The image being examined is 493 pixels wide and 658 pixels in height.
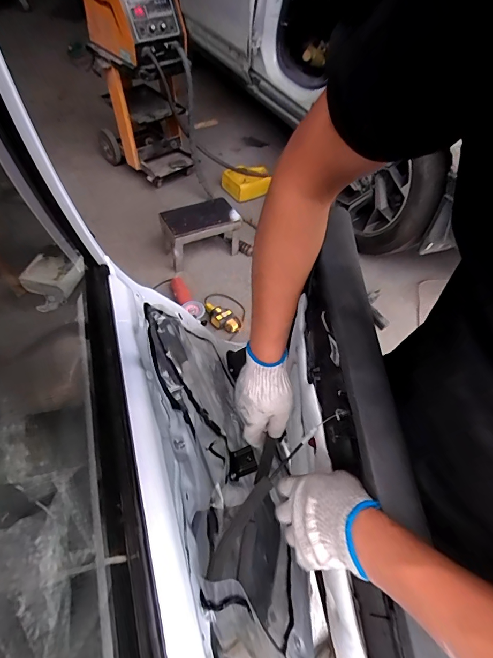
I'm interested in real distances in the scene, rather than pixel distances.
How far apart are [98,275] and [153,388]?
22.0 centimetres

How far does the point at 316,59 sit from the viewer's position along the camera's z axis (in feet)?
6.733

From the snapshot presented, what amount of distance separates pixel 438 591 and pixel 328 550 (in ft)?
0.366

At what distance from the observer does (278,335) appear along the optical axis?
442mm

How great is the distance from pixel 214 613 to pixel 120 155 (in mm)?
2178

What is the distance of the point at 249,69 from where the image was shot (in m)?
2.147

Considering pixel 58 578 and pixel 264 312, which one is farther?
pixel 264 312

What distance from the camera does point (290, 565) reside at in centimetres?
70.0

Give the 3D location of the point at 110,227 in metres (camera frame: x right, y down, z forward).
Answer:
(-0.634, -0.470, 1.614)

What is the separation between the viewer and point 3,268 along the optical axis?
1.565 metres

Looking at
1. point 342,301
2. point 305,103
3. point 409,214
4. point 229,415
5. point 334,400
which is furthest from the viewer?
point 305,103

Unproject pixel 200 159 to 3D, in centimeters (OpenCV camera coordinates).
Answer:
(-25.6, -92.9, 193.1)

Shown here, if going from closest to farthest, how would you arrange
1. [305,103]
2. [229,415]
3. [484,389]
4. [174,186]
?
1. [484,389]
2. [229,415]
3. [174,186]
4. [305,103]

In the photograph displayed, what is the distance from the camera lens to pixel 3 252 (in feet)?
5.357

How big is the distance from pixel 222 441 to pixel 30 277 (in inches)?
51.19

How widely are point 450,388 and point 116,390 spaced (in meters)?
0.407

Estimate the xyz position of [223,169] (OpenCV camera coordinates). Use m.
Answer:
(-0.135, -0.902, 2.003)

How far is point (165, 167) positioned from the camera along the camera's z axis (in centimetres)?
197.7

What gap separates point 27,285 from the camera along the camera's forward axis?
149.5 cm

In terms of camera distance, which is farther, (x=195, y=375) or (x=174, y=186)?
(x=174, y=186)

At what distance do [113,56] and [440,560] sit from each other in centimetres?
207.2

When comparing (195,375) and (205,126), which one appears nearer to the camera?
(195,375)

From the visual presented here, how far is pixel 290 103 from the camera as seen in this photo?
2233 millimetres
